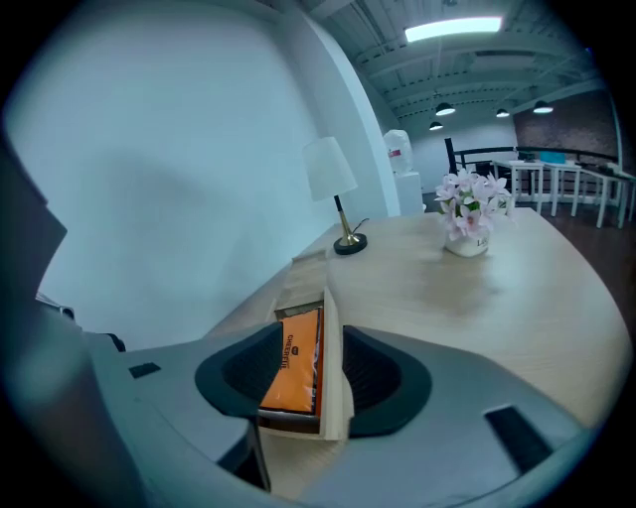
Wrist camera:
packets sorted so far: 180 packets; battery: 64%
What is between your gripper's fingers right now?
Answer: An open box with an orange packet in it is between my gripper's fingers.
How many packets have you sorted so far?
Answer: 180 packets
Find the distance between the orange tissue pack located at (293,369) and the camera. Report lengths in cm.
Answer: 15.5
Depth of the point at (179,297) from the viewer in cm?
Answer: 33.7
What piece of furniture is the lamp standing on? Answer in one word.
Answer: Table
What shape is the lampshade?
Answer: The lampshade is a cone with its top cut off, wider at the bottom.
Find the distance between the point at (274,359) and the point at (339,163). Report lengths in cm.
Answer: 47.3
